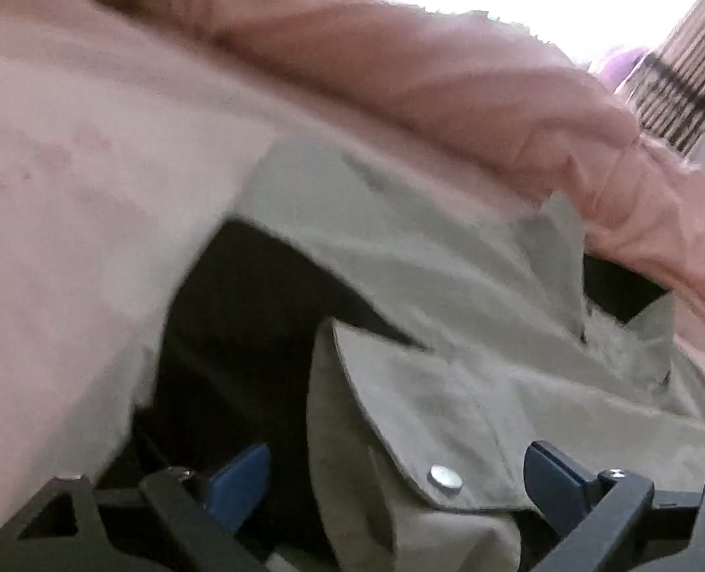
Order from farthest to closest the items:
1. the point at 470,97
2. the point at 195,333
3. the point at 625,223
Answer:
the point at 625,223
the point at 470,97
the point at 195,333

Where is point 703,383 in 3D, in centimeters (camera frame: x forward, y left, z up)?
(36.3, -31.7, -8.4)

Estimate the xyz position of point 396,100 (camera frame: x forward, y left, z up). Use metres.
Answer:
(0.478, -0.041, 0.189)

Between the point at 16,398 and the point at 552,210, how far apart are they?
1.229ft

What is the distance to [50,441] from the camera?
5.85 inches

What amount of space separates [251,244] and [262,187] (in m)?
0.066

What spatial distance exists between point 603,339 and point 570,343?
0.082m

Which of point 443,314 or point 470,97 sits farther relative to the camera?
point 470,97

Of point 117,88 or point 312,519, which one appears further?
point 117,88

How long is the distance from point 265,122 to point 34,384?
0.273 m

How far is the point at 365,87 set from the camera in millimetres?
469

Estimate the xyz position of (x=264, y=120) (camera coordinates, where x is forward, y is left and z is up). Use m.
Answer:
(0.376, 0.071, 0.132)

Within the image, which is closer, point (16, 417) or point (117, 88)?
point (16, 417)

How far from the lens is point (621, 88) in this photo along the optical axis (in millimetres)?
1987

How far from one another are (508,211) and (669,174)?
37.9 centimetres

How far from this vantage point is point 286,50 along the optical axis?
44.6 cm

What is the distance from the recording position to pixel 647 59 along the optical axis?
6.131ft

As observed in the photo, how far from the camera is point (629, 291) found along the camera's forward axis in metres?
0.416

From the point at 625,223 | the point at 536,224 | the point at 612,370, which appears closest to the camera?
the point at 612,370

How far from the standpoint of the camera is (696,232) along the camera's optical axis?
602 millimetres

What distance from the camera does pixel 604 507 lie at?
0.076 meters

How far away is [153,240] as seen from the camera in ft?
0.771

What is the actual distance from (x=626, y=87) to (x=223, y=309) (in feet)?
7.948
